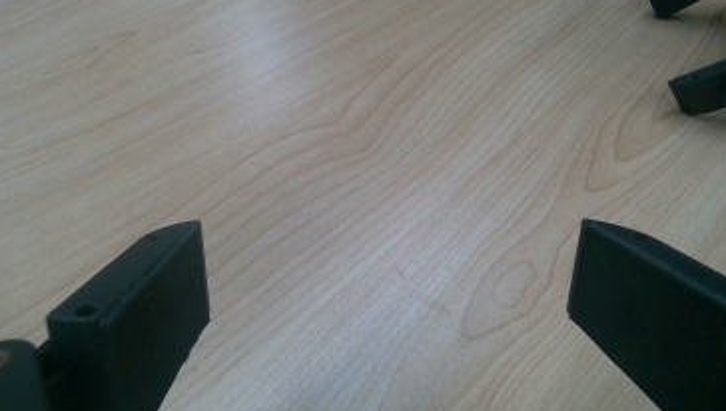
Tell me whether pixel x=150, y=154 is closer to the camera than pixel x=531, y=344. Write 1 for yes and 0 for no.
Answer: 0
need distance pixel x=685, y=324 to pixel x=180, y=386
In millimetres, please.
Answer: Straight line: 149 millimetres.
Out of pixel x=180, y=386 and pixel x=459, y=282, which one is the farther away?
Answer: Pixel x=459, y=282 is further away.
